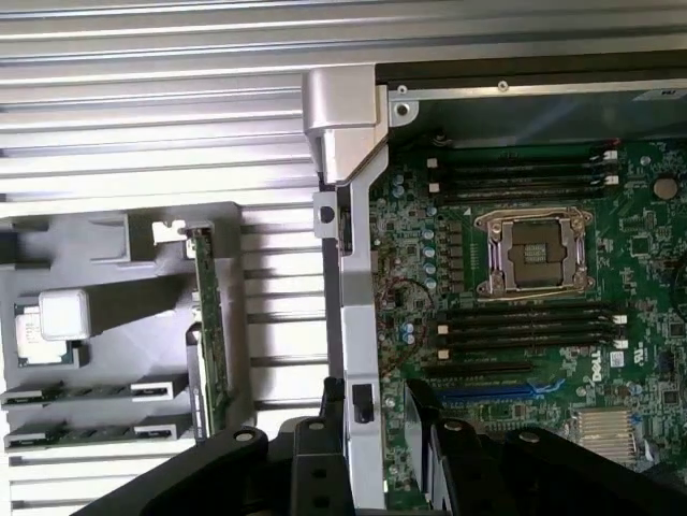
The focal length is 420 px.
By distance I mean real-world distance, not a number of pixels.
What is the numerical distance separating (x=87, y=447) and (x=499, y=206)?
16.80 inches

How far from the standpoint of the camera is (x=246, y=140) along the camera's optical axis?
1.238ft

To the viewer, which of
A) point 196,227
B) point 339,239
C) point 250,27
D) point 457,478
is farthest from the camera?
point 250,27

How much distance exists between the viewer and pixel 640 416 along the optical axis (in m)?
0.362

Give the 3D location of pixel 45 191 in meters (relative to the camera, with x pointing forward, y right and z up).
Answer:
(0.381, -0.271, 0.065)

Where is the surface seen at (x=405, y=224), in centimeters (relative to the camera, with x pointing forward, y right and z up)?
(35.9, 5.3, 3.3)

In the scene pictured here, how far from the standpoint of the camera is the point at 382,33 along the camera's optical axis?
0.372m

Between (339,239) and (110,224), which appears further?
(110,224)

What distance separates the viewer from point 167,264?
371 mm

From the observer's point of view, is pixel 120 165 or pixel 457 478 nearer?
pixel 457 478

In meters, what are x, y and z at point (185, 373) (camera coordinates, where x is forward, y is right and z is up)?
(0.372, -0.140, -0.098)

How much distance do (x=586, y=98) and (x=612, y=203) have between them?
0.551ft

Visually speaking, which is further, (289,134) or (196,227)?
(289,134)

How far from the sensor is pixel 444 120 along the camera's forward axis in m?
0.280

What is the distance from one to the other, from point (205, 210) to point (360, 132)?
0.208 m

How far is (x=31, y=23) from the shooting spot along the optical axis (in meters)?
0.382

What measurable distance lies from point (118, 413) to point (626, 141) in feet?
1.642

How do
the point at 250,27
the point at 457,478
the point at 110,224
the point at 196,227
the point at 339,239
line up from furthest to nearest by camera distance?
1. the point at 250,27
2. the point at 110,224
3. the point at 196,227
4. the point at 339,239
5. the point at 457,478

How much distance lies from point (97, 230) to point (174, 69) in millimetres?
160

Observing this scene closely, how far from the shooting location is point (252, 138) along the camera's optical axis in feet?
1.238

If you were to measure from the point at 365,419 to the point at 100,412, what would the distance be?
0.286 metres

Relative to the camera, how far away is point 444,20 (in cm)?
37.0

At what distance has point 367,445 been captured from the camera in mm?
211
